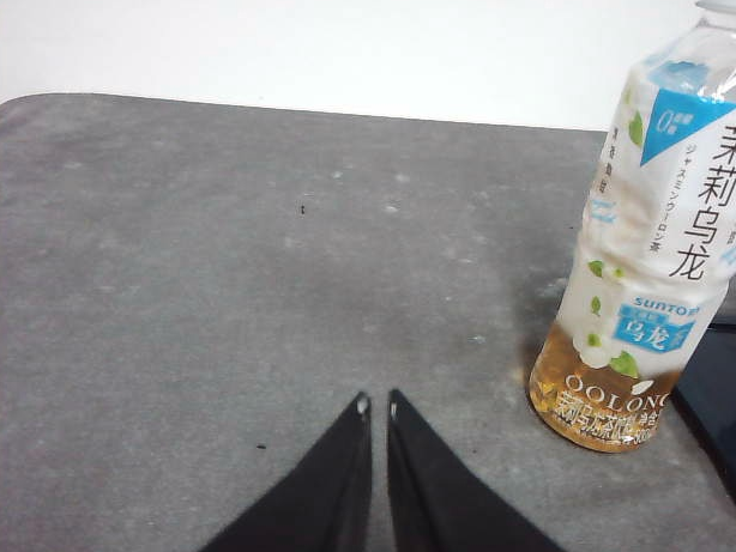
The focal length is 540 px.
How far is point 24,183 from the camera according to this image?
0.46 m

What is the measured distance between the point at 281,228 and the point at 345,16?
342 millimetres

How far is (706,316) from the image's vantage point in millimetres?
205

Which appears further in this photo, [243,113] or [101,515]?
[243,113]

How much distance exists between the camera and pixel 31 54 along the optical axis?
64.2 centimetres

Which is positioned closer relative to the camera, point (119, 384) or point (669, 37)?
point (119, 384)

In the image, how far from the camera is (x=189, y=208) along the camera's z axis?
1.451 ft

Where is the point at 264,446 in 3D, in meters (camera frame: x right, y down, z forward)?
(-0.048, 0.079, 0.255)

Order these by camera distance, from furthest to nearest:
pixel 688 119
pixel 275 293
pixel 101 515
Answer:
pixel 275 293, pixel 101 515, pixel 688 119

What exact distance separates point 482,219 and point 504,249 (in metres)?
0.05

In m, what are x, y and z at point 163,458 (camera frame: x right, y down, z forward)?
(-0.091, 0.081, 0.245)

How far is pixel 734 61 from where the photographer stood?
17.3 cm

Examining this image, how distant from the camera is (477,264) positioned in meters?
0.41

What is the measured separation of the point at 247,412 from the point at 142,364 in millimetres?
67

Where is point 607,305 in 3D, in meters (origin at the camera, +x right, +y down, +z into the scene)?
(0.098, 0.012, 0.222)

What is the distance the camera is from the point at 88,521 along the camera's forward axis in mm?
218

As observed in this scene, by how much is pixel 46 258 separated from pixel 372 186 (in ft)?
0.89

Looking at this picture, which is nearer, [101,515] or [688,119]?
[688,119]

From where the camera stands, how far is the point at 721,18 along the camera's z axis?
6.99 inches

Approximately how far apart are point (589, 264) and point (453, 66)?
1.691 ft

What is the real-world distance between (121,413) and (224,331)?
7.4 centimetres

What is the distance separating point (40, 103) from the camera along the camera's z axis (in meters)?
0.62

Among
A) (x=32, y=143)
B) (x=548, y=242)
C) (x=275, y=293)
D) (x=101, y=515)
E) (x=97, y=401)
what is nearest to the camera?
(x=101, y=515)
